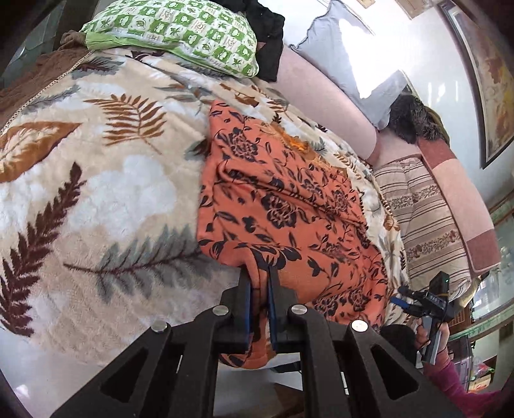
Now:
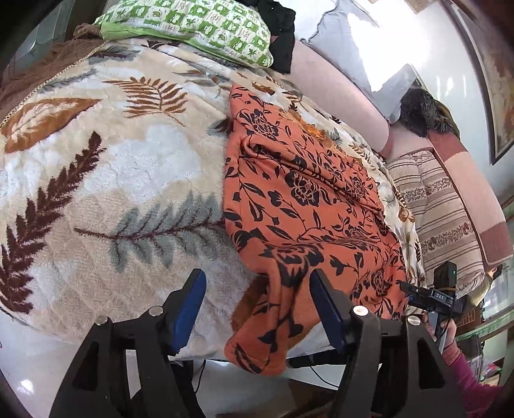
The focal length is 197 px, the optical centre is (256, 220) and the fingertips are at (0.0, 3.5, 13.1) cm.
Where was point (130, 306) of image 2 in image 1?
[118, 331]
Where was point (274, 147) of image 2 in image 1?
[250, 171]
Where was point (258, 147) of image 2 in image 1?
[234, 171]
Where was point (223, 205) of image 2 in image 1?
[196, 237]
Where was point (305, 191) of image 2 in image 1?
[282, 213]
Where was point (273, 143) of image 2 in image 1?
[250, 166]
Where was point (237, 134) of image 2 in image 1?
[213, 159]
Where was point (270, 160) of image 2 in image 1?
[245, 185]
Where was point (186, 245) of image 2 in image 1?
[163, 277]
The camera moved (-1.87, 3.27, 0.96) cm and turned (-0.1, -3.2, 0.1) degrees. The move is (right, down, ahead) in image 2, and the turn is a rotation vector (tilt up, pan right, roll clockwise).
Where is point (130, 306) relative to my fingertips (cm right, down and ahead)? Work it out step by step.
Match in image 1: (118, 331)
Lens distortion: too large to triangulate
Depth ≈ 12.3 cm
Right of the camera ≈ -10.0 cm
Down from the camera ≈ 6.8 cm
From the fingertips = (right, down, depth) - fingertips = (-10.0, 6.8, 12.3) - (0.0, 3.5, 13.1) = (-10.0, 3.3, -0.8) cm
Between the fingers? no
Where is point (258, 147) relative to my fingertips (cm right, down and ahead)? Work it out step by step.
Match in image 1: (234, 171)
Lens distortion: too large to triangulate
Depth ≈ 26.2 cm
Right of the camera ≈ 0.3 cm
Down from the camera ≈ -10.2 cm
From the fingertips = (right, down, depth) - fingertips = (0.3, -10.2, 26.2) - (0.0, 3.5, 13.1) = (0.3, -13.7, 13.1) cm
Between the fingers? no
